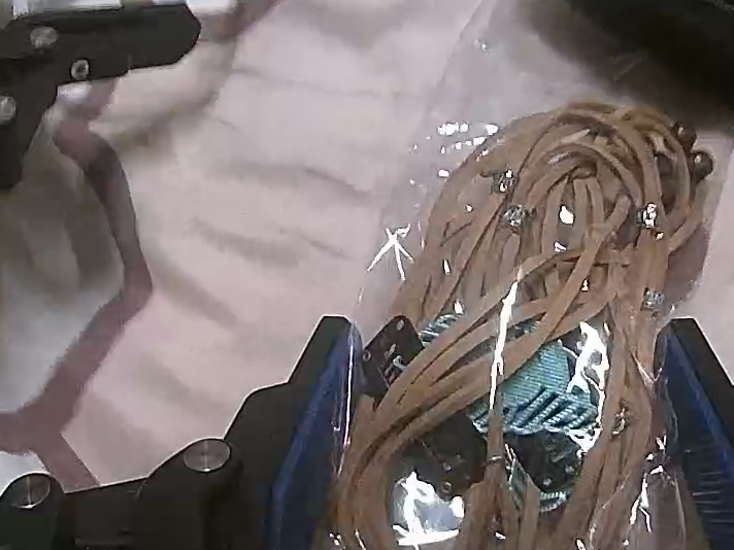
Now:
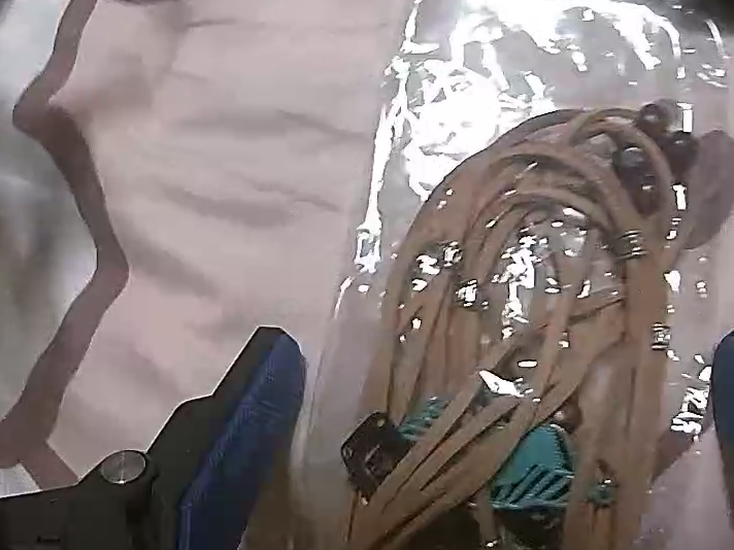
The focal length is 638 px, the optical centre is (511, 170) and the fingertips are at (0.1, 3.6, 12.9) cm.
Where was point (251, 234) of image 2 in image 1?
[267, 271]
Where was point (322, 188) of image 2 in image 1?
[334, 238]
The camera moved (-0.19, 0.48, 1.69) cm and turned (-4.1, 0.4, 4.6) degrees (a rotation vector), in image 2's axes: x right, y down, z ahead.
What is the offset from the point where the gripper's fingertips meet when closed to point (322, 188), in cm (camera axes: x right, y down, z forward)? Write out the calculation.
In image 1: (334, 238)
Lens distortion: too large to triangulate
Depth by eye ~ 13.0 cm
Right of the camera ~ -4.0 cm
Down from the camera ~ 0.4 cm
From the fingertips = (right, down, depth) - fingertips = (-4.0, 0.4, 13.0) - (0.1, 3.6, 12.9) = (-4.1, -3.2, 0.1) cm
Would the fingertips close on that exact spot? no
